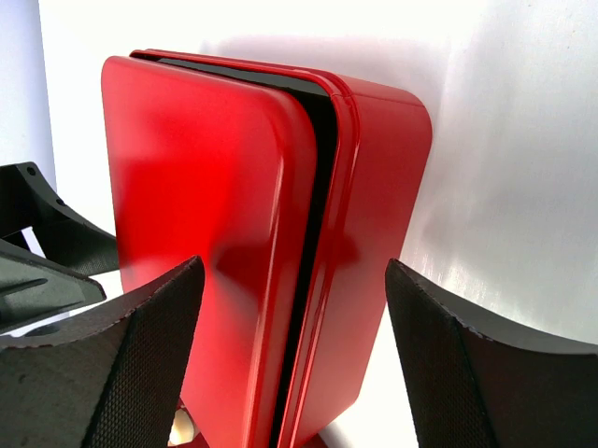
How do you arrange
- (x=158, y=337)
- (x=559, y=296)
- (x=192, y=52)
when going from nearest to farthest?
1. (x=158, y=337)
2. (x=559, y=296)
3. (x=192, y=52)

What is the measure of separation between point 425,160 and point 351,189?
51mm

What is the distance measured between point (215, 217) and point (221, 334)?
2.01 inches

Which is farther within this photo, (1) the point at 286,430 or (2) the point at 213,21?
(2) the point at 213,21

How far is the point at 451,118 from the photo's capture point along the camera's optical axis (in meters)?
0.148

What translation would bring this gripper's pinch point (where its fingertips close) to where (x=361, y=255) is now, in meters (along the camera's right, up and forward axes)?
(0.026, 0.006, -0.007)

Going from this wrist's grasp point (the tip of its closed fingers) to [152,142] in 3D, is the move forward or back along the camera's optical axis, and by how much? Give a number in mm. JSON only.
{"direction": "forward", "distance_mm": 26}

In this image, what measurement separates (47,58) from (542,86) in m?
0.687

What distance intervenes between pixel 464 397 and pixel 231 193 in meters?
0.094

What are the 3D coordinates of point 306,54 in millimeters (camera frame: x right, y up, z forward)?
(4, 91, 197)

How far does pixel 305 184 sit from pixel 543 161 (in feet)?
0.281

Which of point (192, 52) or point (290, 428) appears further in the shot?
point (192, 52)

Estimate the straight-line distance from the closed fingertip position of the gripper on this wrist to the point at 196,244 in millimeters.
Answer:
44

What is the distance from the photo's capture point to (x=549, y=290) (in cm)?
13.2

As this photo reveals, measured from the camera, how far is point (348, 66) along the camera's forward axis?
18.0cm

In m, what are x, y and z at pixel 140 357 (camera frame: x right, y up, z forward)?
(-0.040, -0.033, 0.091)

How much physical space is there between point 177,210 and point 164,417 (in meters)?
0.090

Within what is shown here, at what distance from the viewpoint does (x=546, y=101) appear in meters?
0.125

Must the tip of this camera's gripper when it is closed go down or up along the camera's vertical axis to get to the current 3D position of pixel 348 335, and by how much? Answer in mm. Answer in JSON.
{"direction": "down", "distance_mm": 32}

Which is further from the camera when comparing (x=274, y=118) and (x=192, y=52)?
(x=192, y=52)

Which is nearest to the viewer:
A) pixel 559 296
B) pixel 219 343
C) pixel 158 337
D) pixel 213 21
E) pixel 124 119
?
pixel 158 337

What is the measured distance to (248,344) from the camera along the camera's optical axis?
5.52 inches

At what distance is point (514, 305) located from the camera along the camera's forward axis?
0.462ft

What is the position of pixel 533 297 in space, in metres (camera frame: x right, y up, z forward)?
(0.087, -0.028, 0.136)

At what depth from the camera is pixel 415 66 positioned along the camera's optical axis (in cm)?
15.6

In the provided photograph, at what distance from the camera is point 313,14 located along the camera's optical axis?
7.48 inches

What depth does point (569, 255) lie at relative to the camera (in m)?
0.126
